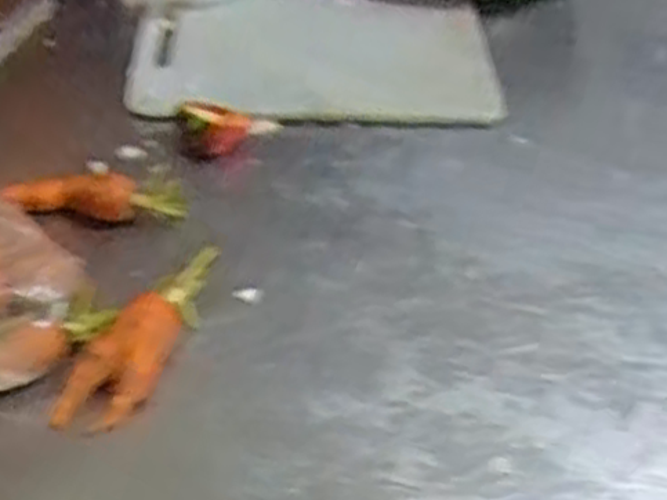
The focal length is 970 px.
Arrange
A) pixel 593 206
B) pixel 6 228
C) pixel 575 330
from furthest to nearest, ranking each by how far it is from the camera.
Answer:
pixel 593 206 > pixel 575 330 > pixel 6 228

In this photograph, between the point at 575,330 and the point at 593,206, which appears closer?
the point at 575,330

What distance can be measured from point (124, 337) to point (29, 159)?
1.699 feet

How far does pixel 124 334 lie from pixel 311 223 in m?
0.22

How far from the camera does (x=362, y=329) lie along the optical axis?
0.70m

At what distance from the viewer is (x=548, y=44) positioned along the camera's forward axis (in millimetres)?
1126

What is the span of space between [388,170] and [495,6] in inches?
12.92

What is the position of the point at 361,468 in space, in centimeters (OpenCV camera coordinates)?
(1.8, 13.8, 60.3)

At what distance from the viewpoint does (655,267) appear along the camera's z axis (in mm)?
770

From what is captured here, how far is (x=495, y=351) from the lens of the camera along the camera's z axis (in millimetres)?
693

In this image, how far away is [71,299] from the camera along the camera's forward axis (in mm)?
638

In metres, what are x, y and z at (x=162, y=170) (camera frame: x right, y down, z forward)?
(-0.141, -0.064, 0.801)

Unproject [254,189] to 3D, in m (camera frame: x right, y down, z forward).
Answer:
(-0.066, -0.048, 0.811)

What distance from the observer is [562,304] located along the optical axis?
2.420 feet

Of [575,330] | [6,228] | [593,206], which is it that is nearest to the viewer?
[6,228]

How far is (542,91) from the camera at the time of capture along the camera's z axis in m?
1.17

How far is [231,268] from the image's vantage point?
73.7cm

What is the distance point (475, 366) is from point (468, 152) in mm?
238

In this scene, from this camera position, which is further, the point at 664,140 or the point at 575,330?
the point at 664,140

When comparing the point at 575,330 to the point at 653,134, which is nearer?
the point at 575,330

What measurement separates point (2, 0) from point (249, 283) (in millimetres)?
446

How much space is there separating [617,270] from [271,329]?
0.27 metres

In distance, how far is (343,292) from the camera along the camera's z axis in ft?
2.40
